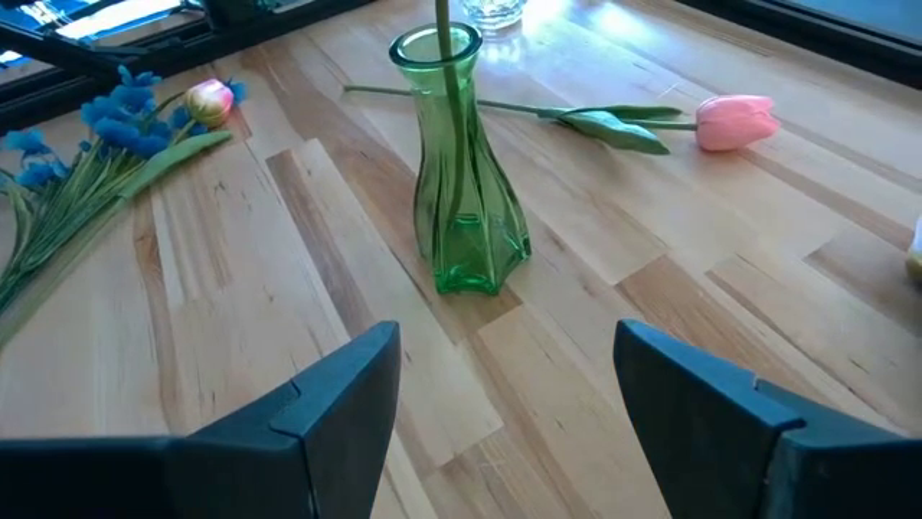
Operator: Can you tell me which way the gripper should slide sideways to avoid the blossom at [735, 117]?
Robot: Left
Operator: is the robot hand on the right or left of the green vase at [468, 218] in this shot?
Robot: Right
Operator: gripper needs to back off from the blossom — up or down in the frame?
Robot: Down
